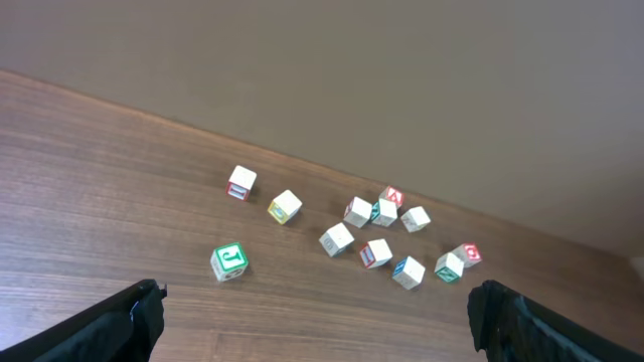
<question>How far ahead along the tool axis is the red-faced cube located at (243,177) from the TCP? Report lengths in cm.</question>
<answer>32.2 cm.</answer>
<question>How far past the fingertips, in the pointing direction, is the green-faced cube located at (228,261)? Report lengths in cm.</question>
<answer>21.2 cm.</answer>
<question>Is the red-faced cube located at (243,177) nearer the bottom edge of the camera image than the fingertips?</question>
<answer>Nope.</answer>
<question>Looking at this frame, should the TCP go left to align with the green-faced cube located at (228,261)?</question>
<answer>Yep.</answer>
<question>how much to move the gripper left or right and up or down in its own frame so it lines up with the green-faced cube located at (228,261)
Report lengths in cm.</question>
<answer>Left 10.3 cm; down 16.5 cm.</answer>
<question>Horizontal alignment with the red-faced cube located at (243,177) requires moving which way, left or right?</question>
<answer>Left.</answer>
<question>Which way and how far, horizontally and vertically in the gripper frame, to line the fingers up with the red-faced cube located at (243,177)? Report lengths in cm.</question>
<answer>Left 10.6 cm; down 11.4 cm.</answer>
